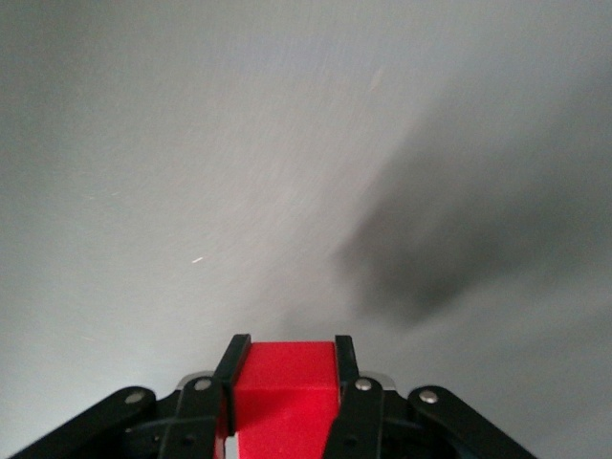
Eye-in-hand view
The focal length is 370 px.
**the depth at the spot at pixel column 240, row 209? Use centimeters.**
20.0 centimeters

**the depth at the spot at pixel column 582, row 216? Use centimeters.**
14.9 centimeters

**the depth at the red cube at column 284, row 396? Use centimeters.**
11.8 centimeters

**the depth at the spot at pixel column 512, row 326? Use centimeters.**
17.7 centimeters

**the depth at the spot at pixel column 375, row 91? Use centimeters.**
15.6 centimeters

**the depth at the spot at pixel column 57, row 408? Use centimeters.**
34.4 centimeters

